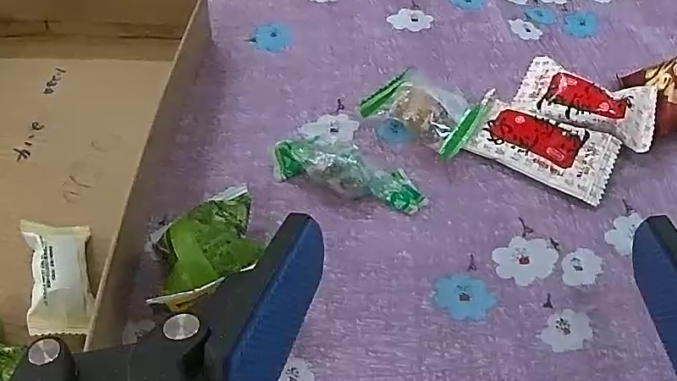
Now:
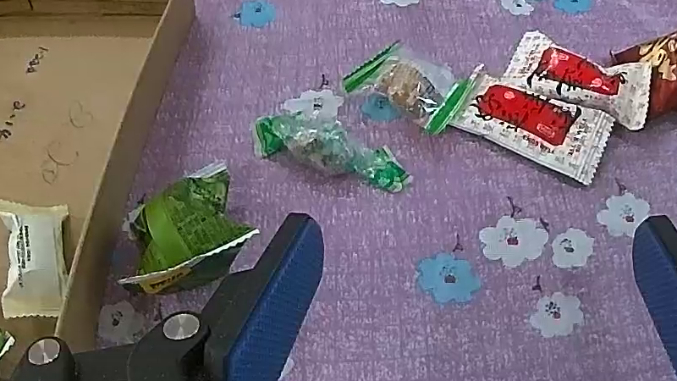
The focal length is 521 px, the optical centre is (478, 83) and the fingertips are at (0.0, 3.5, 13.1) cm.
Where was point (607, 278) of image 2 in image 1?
[616, 296]
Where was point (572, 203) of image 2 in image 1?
[581, 223]
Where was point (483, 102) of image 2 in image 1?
[495, 126]
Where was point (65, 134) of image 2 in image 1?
[86, 156]
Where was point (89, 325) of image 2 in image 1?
[114, 342]
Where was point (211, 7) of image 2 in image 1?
[228, 30]
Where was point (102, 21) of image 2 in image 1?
[120, 44]
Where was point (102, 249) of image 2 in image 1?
[126, 269]
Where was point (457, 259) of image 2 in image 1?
[471, 278]
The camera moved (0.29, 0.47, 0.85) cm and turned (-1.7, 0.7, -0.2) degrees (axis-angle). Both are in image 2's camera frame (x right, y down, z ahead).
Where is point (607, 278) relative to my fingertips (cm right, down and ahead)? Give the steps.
Match in image 1: (616, 296)
Lens distortion: too large to triangulate
Depth by eye ≈ 18.8 cm
Right of the camera ≈ 5.0 cm
Down from the camera ≈ 7.6 cm
Offset = (right, down, depth) − fingertips = (5.0, 7.6, 18.8) − (0.0, 3.5, 13.1) = (5.0, 4.1, 5.7) cm
Between the fingers? no
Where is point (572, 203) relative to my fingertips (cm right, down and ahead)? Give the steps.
Match in image 1: (581, 223)
Lens distortion: small
Without the rotation = (581, 223) rotated by (1.7, -0.7, 0.2) degrees = (573, 207)
Shift in y = 207 − 203 = 4 px, too small to triangulate
Depth by eye ≈ 21.3 cm
Right of the camera ≈ 4.0 cm
Down from the camera ≈ 5.0 cm
Offset = (right, down, depth) − fingertips = (4.0, 5.0, 21.3) − (0.0, 3.5, 13.1) = (4.0, 1.5, 8.2) cm
Between the fingers? no
